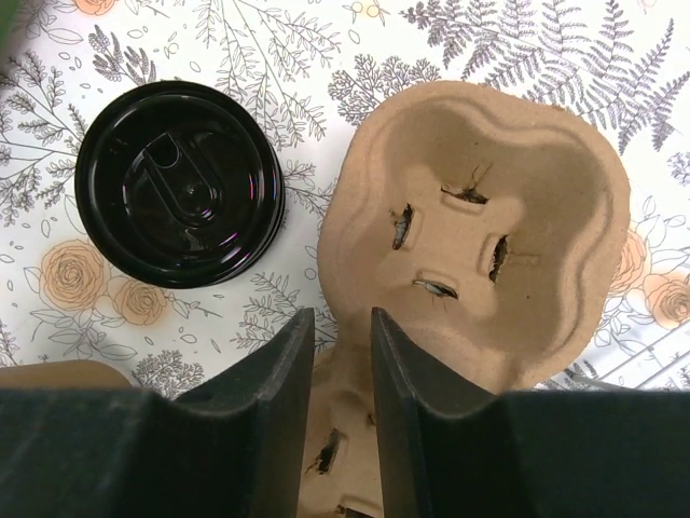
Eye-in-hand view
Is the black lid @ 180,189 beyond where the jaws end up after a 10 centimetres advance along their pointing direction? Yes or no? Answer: No
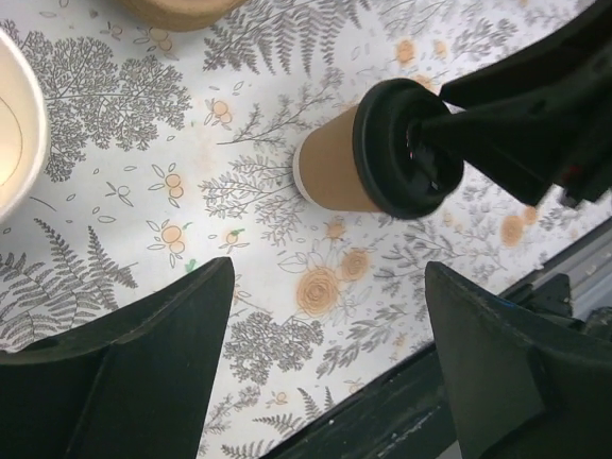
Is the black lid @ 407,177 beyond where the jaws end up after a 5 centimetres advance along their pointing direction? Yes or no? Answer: Yes
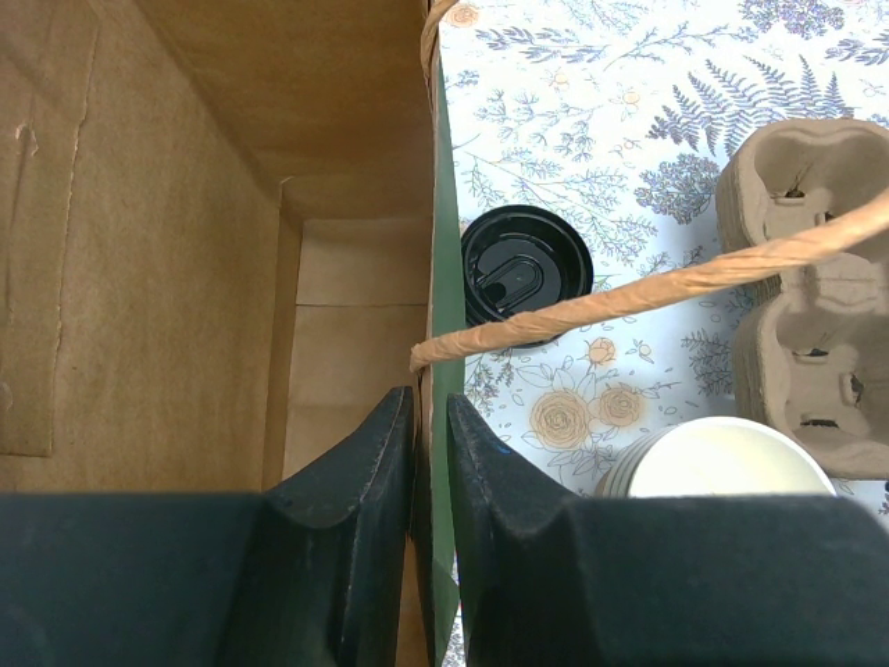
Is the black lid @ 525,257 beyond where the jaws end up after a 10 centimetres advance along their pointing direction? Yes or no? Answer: Yes
